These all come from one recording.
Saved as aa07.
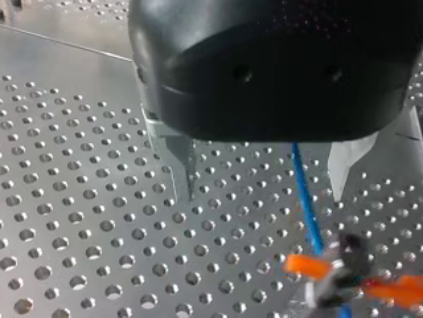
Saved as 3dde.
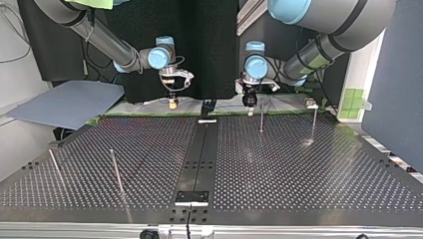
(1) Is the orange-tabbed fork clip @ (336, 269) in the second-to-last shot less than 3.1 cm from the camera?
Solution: No.
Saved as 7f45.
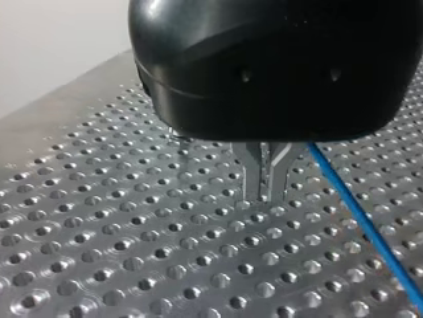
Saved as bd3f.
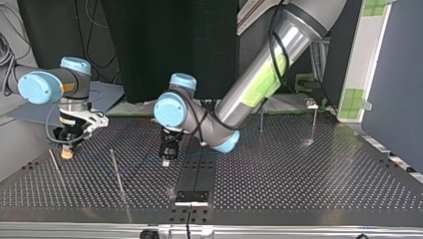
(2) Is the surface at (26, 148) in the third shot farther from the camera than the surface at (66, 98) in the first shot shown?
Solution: No.
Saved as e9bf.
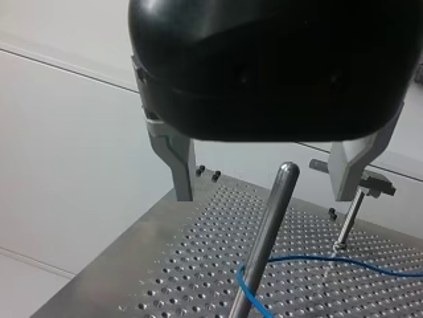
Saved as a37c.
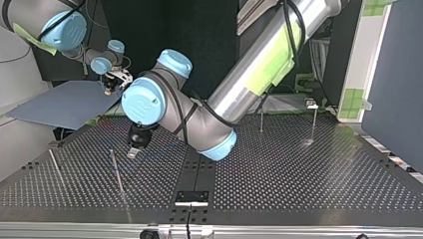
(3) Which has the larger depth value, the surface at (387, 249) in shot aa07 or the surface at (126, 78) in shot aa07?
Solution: The surface at (126, 78) in shot aa07.
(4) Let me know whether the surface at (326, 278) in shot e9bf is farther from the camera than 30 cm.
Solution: Yes.
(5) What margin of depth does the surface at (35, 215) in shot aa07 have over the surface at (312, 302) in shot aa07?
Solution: 18.4 cm.
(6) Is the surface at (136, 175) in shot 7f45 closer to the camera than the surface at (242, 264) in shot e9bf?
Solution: Yes.
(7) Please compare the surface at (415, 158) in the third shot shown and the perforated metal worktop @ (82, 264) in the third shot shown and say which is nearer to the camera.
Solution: The perforated metal worktop @ (82, 264) in the third shot shown.
